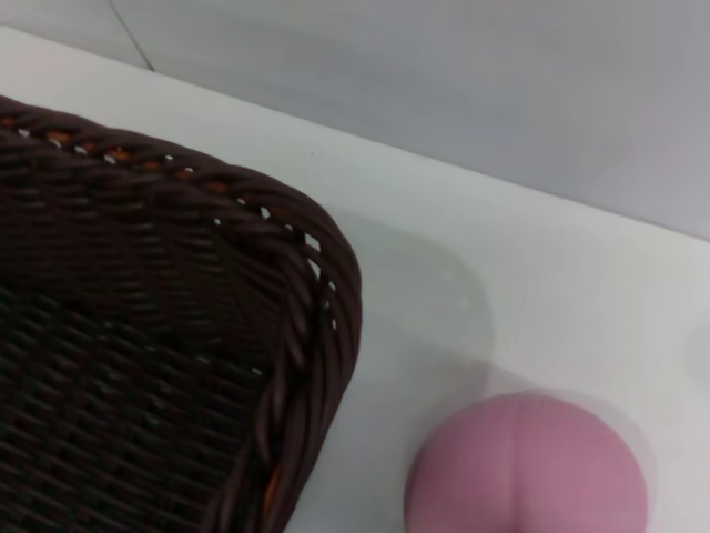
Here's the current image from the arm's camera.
(1) How far does the surface at 89,509 lie from the point of view of this shot? Tell me briefly.
Solution: In camera coordinates, the surface at 89,509 has a depth of 0.232 m.
(2) How far does the peach @ 527,470 lie from the point of view of this shot? Tell me briefly.
Solution: In camera coordinates, the peach @ 527,470 has a depth of 0.213 m.
(3) How far does the surface at 671,413 lie from the point of view of this shot? Tell me briefly.
Solution: In camera coordinates, the surface at 671,413 has a depth of 0.222 m.
(4) How far does the surface at 657,315 lie from the point of view of this shot? Tell me briefly.
Solution: In camera coordinates, the surface at 657,315 has a depth of 0.238 m.
